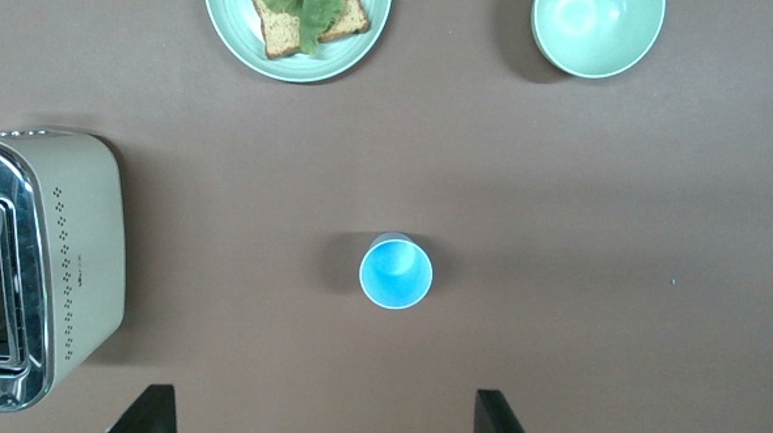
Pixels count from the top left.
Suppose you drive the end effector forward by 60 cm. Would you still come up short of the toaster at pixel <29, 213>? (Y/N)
N.
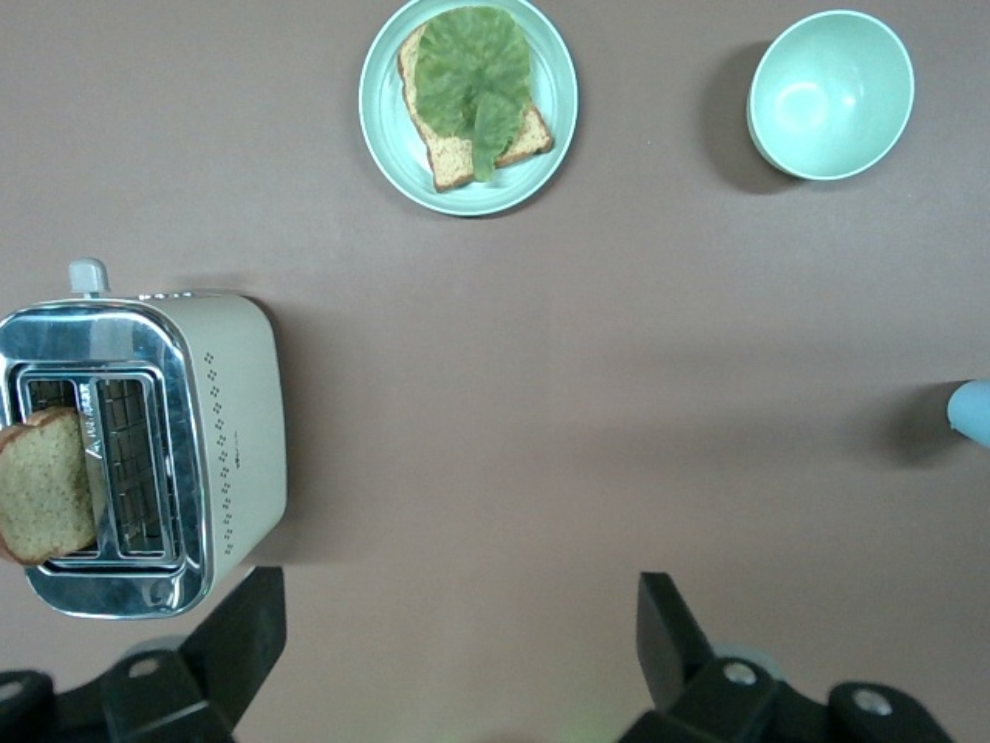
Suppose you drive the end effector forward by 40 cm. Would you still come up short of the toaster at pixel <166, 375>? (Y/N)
N.
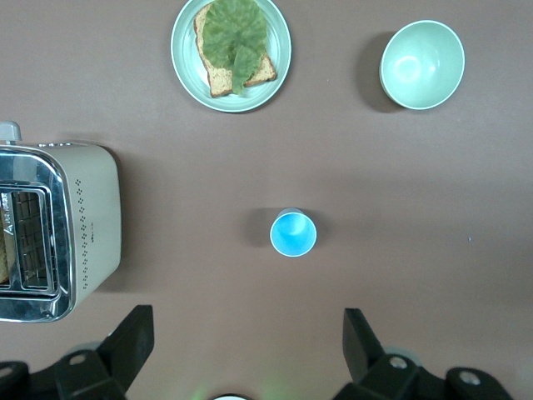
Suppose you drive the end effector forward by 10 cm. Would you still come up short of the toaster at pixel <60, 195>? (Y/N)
Y.
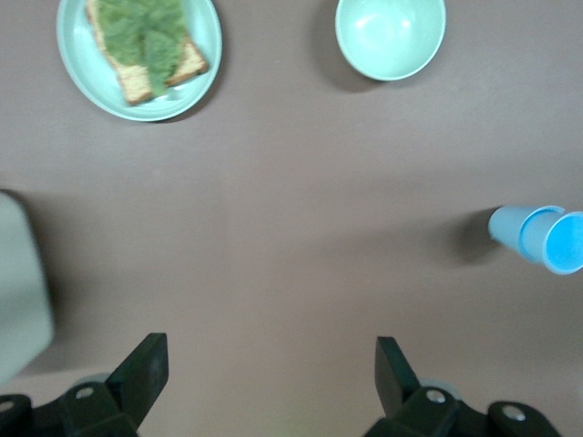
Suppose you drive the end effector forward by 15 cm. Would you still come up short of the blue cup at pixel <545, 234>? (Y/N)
Y.
